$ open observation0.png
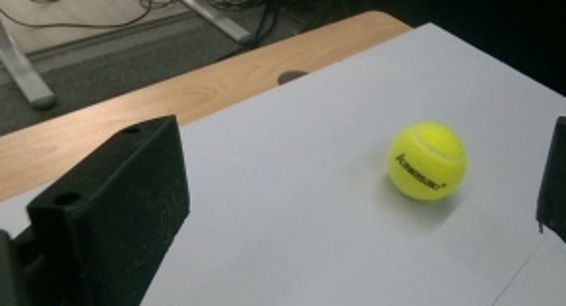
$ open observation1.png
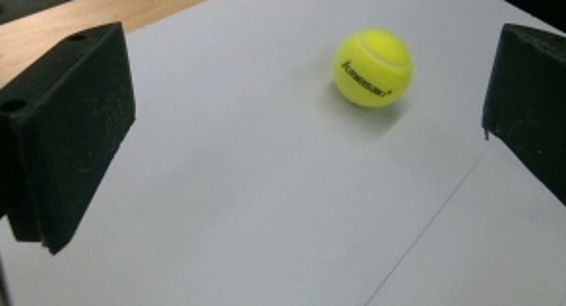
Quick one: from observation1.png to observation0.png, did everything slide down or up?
down
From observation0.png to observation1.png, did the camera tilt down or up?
down
